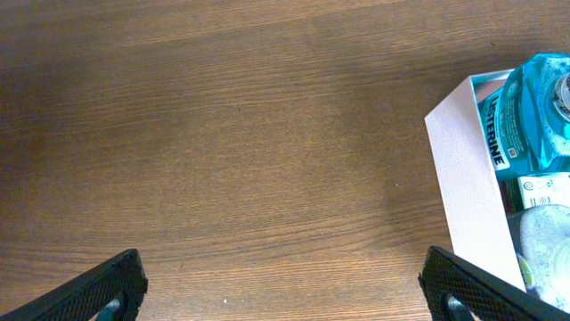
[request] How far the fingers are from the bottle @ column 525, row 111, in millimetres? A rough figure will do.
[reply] 185
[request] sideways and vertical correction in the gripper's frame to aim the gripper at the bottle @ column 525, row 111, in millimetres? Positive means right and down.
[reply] 151, -22
